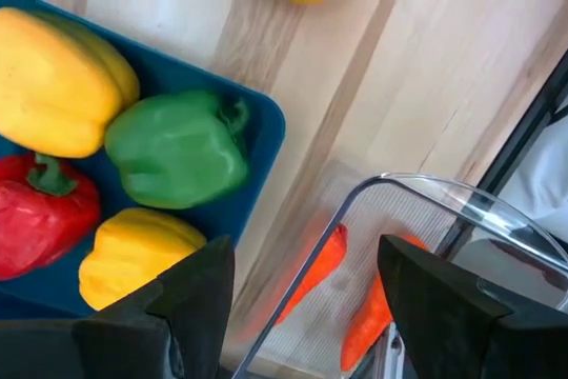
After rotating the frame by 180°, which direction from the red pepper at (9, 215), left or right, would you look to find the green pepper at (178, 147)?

Left.

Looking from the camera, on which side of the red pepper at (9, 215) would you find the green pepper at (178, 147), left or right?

Right.

